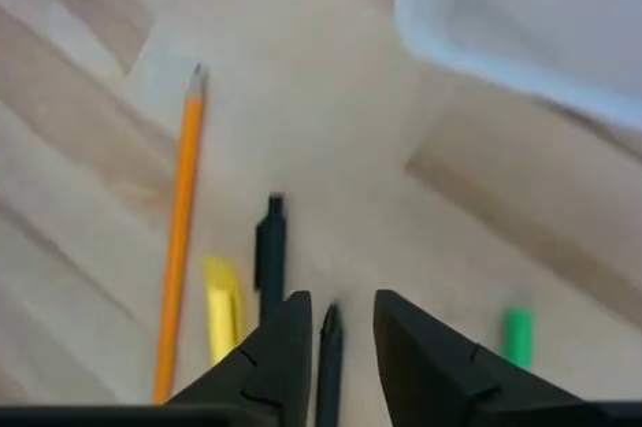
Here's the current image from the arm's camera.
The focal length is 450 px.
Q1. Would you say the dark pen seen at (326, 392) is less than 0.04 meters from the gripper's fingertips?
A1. no

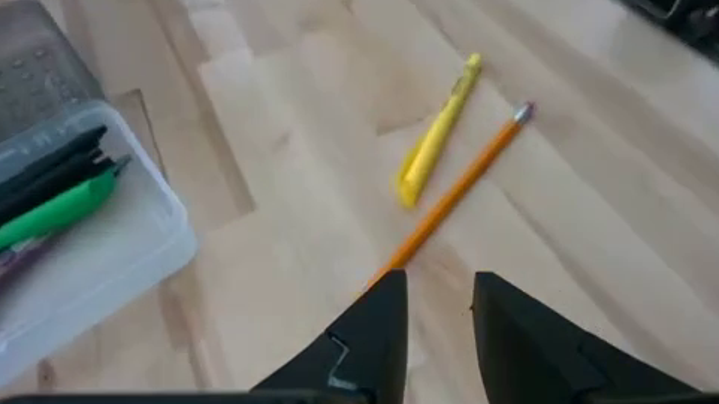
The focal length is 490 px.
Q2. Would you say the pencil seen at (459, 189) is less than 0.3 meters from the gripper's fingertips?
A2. yes

